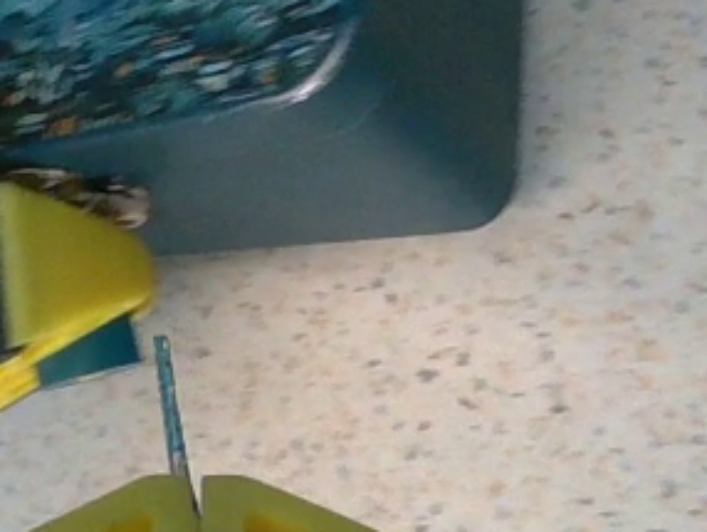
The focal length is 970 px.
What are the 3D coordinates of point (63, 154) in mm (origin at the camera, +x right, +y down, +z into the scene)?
(-61, -23, 197)

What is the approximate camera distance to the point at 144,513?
0.083 m

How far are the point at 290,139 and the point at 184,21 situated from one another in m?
0.032

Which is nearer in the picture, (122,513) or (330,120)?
(122,513)

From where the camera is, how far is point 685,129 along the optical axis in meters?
0.218

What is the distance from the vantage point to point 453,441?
0.234 m

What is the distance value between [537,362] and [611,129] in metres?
0.054

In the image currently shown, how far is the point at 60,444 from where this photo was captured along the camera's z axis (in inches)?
11.84

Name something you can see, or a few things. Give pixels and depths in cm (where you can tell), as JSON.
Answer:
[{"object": "small metallic glint", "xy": [77, 199], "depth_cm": 20.9}, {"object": "key", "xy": [166, 414]}]

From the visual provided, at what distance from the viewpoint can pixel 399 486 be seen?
239mm

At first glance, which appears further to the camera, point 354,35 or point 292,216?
point 292,216

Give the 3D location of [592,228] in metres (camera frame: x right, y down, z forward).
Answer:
(0.052, -0.009, 0.226)

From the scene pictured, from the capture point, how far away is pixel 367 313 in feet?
0.827

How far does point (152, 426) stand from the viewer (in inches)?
11.15

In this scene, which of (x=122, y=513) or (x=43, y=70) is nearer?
(x=122, y=513)

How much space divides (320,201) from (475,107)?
40mm

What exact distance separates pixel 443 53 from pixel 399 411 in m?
0.092

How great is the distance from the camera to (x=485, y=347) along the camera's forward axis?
0.768 feet
